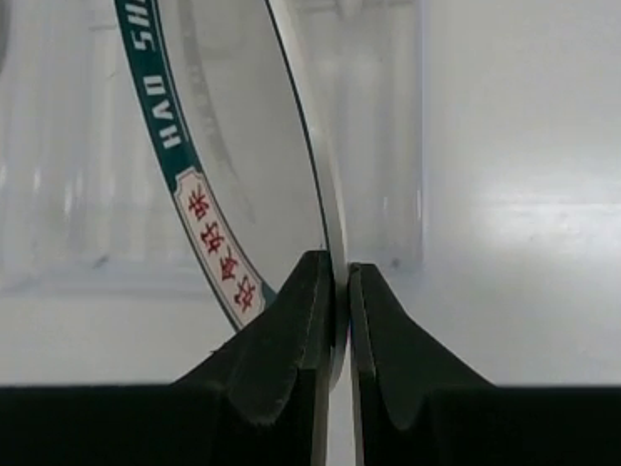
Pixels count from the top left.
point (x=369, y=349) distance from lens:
9.1cm.
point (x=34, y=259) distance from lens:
54.8cm.
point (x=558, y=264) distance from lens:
42.8cm.
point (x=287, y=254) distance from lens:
22.5cm.
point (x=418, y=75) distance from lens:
45.7cm.
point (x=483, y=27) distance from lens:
44.3cm.
